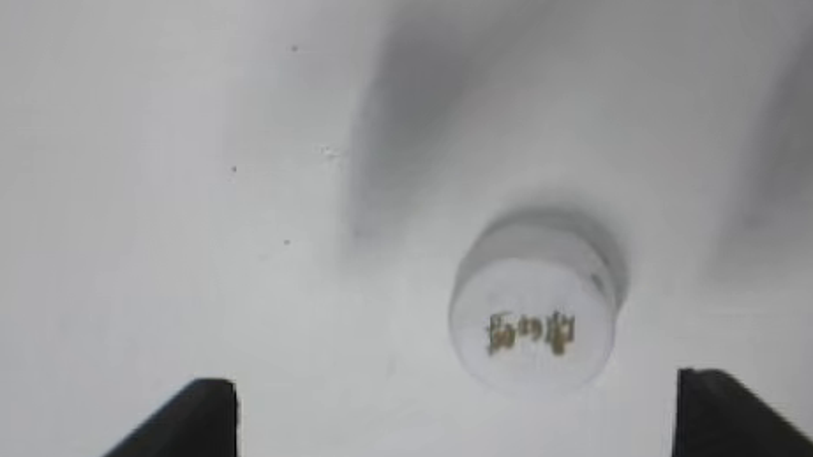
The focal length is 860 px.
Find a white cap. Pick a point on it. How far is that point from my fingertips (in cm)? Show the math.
Where the fingertips would meet: at (457, 435), depth ≈ 12.1 cm
White cap: at (535, 307), depth ≈ 14.4 cm
Forward = object depth - fingertip depth = 14.4 - 12.1 = 2.3 cm
Right of the fingertips ≈ 1.3 cm
Down from the fingertips ≈ -1.6 cm
Total distance = √(forward² + right² + down²) = √(2.3² + 1.3² + (-1.6)²) = 3.1 cm
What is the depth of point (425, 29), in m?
0.14
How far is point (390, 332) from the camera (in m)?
0.16
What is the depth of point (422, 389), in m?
0.17
